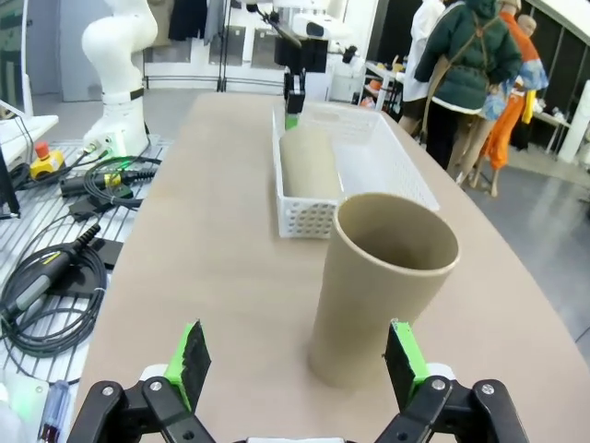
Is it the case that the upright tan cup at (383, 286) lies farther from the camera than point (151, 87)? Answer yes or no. No.
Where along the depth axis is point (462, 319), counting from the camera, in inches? 14.1 inches.
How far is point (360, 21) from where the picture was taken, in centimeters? 338.4 centimeters.
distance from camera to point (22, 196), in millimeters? 635 millimeters.
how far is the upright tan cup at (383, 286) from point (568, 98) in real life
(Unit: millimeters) 6082 millimeters.
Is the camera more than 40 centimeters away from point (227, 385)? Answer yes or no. No.
